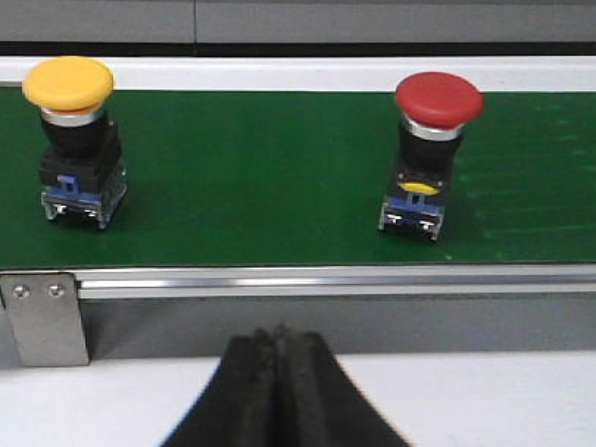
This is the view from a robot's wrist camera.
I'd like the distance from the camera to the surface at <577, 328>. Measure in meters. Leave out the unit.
0.417
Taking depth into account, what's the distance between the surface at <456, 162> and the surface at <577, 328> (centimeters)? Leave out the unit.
11.7
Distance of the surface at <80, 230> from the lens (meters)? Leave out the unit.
0.347
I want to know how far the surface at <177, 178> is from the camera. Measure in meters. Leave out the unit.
0.382
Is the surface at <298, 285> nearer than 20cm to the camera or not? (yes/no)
No
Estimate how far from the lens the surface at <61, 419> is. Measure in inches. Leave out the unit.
13.7
